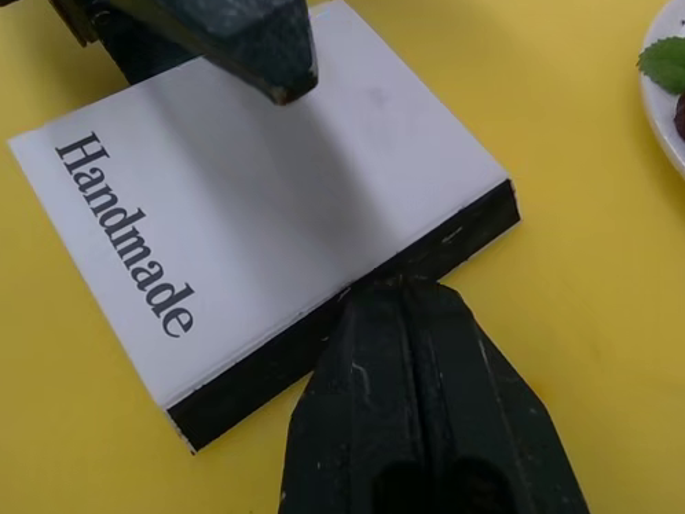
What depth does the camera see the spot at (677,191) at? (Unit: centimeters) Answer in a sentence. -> From the lens, the spot at (677,191) is about 12.3 centimeters away.
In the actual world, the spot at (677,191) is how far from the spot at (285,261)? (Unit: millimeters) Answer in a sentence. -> Between the spot at (677,191) and the spot at (285,261), the distance is 94 millimeters.
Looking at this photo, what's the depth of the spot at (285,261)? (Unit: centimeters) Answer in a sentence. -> The range from the camera to the spot at (285,261) is 10.2 centimeters.
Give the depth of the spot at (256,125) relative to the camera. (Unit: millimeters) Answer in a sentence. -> From the lens, the spot at (256,125) is about 115 millimeters away.
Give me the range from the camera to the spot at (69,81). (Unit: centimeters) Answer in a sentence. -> Seen from the camera, the spot at (69,81) lies at a depth of 14.2 centimeters.
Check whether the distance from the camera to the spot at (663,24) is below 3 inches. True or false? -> False.
